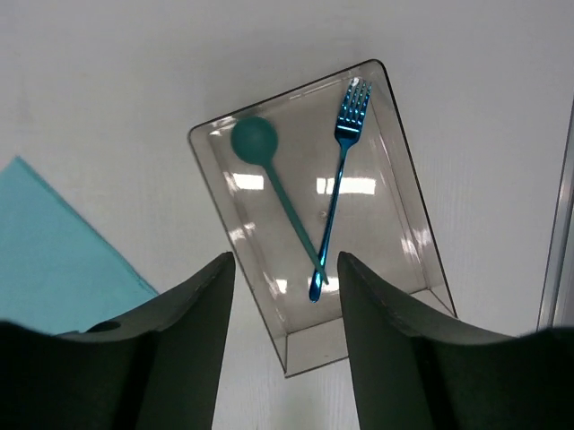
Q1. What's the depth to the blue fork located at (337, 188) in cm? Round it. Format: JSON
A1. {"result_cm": 33}

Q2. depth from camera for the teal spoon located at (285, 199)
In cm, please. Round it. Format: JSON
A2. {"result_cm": 33}

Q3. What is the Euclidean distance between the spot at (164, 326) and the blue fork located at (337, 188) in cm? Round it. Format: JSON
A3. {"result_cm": 27}

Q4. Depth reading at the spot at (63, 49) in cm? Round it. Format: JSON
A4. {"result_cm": 31}

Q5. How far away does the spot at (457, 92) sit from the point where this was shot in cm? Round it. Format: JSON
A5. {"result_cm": 32}

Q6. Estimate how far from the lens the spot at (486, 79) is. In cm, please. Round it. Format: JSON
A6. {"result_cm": 31}

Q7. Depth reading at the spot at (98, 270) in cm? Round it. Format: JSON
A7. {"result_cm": 35}

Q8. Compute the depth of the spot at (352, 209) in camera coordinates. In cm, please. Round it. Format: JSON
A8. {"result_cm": 34}

